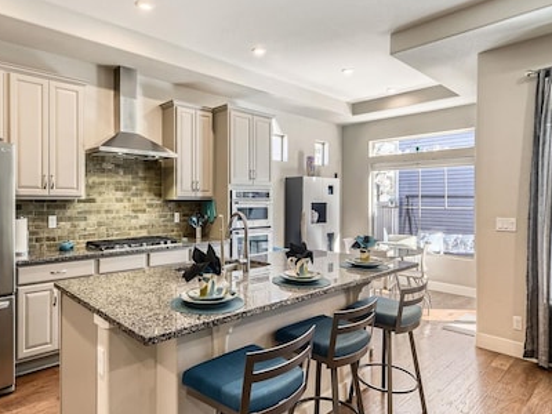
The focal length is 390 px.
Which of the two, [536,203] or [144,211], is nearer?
[536,203]

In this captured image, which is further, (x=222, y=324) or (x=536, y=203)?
(x=536, y=203)

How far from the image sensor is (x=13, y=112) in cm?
310

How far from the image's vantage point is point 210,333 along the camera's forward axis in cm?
184

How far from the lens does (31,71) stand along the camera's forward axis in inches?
127

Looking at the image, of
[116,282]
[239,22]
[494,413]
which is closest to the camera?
[116,282]

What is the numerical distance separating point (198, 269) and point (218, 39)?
110 inches

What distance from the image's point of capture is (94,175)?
3.89 meters

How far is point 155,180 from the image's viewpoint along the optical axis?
4.43 m

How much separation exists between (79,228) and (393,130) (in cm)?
506

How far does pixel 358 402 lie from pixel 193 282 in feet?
3.86

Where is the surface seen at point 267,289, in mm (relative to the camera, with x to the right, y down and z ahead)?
(-59, 438, 2098)

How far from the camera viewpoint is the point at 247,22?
3.48 m

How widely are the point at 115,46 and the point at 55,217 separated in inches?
66.8

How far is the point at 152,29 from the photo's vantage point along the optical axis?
3.51 meters

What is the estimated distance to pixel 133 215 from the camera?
4222mm

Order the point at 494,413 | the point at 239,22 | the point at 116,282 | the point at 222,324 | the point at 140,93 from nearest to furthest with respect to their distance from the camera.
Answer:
1. the point at 222,324
2. the point at 116,282
3. the point at 494,413
4. the point at 239,22
5. the point at 140,93

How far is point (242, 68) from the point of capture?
4.59 meters

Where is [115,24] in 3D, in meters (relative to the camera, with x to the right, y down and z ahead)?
(-1.44, -1.63, 3.37)

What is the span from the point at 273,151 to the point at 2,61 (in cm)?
361

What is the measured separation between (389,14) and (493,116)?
1.36 m

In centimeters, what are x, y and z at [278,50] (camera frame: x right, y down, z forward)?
(0, -165, 415)

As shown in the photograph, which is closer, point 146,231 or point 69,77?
point 69,77
